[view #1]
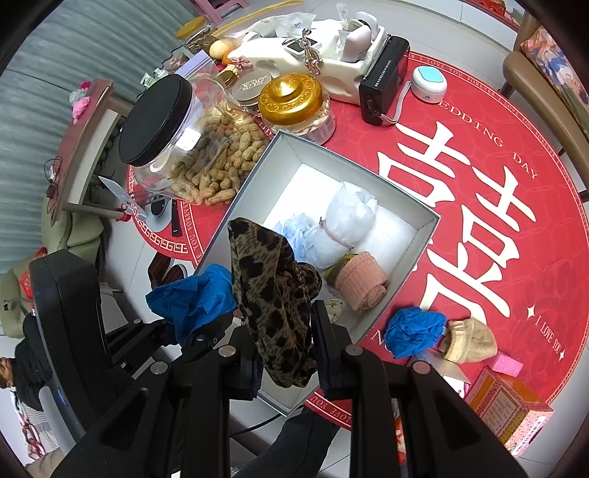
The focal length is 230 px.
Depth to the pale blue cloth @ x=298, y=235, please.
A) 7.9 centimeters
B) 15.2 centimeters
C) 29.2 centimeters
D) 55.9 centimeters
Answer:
C)
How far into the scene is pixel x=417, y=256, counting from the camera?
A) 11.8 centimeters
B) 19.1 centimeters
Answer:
B)
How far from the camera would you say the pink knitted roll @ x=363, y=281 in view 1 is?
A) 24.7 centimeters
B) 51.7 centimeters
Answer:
A)
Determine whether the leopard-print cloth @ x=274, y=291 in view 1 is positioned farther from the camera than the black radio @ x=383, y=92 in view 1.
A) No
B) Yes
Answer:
A)
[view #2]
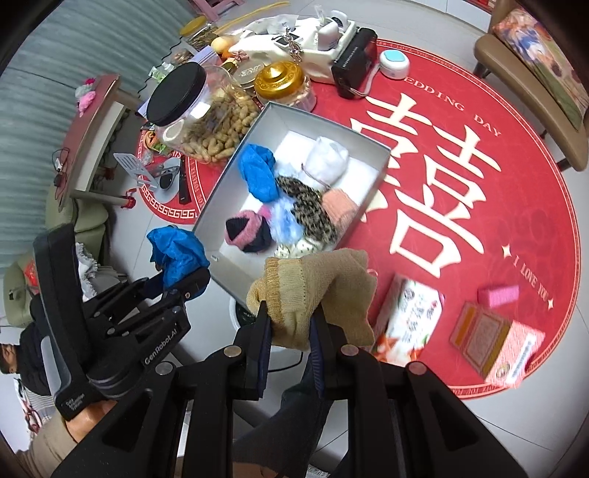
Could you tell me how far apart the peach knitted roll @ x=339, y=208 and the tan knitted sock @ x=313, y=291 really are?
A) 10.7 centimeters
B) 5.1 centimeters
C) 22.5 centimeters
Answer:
C)
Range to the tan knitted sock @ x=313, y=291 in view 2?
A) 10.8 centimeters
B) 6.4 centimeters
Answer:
A)
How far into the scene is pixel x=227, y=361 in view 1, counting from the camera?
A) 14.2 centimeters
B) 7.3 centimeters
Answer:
B)
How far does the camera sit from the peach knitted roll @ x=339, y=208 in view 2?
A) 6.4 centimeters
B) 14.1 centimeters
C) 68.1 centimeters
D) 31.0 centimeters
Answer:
D)
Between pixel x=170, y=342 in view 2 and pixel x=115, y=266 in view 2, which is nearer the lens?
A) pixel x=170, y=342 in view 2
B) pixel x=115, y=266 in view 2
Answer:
A)
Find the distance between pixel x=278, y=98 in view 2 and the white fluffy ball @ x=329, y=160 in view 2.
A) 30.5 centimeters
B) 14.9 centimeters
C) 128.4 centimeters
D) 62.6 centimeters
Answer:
B)
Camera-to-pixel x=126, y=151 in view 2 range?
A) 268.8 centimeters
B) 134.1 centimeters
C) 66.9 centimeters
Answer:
B)
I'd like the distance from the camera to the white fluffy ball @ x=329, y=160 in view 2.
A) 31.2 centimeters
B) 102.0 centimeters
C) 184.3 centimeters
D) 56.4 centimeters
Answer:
A)
